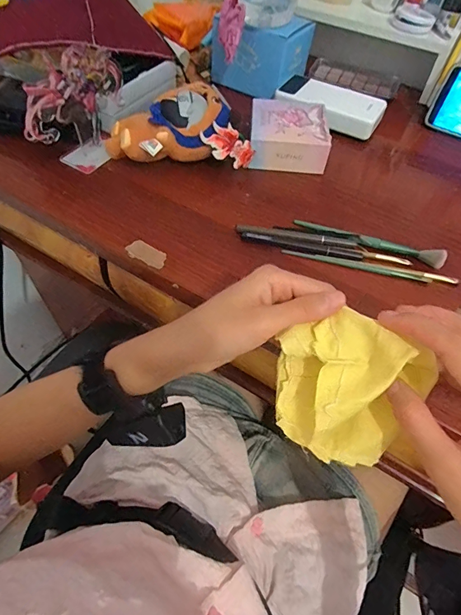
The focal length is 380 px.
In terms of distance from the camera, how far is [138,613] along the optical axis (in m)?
0.231

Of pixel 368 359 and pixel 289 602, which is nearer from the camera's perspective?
pixel 368 359

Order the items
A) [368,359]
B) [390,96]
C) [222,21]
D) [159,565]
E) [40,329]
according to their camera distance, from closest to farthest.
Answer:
[368,359] → [159,565] → [222,21] → [390,96] → [40,329]

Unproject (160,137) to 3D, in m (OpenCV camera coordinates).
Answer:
(-0.077, -0.186, 0.415)

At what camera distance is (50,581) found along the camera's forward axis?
22.6 cm

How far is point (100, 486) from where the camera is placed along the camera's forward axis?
16.05 inches

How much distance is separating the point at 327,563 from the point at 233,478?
0.430 ft

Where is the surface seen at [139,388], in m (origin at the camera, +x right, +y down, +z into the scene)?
(-0.070, 0.063, 0.291)

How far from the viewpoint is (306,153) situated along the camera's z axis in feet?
1.483

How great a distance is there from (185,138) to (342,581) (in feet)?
1.679

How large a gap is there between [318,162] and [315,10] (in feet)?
1.120

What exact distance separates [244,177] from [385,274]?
207 millimetres

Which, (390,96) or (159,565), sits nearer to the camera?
(159,565)

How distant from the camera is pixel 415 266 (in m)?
0.389

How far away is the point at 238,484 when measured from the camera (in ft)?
1.361

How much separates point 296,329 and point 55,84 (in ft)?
1.121

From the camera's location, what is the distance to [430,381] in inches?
9.07

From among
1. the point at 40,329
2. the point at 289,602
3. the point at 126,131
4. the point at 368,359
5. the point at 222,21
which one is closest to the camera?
the point at 368,359

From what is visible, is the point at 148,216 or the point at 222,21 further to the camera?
the point at 222,21

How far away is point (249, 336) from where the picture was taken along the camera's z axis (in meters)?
0.247

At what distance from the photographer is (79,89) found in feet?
1.324

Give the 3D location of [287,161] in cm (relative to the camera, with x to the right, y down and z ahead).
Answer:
(6.9, -17.6, 45.9)

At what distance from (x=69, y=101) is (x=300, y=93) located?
30.6cm
